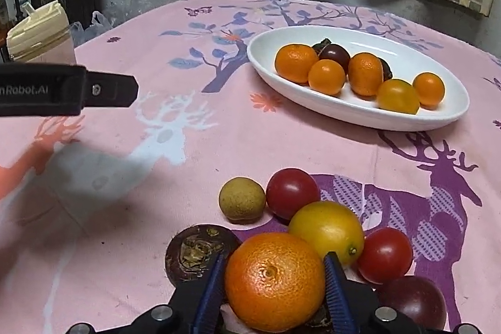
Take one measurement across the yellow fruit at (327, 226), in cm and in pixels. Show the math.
Physical size ≈ 3.6 cm
Edges: (302, 207), (361, 253)
Size in pixels = √((361 - 302)² + (253 - 207)²) = 75 px
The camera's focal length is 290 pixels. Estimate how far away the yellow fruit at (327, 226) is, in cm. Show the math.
Depth = focal length × physical size / size in pixels = 290 × 3.6 / 75 = 13.9 cm
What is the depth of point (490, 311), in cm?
12.5
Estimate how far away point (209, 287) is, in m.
0.095
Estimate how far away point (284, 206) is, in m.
0.159
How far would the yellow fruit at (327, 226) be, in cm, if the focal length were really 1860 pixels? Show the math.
Depth = focal length × physical size / size in pixels = 1860 × 3.6 / 75 = 89.3 cm
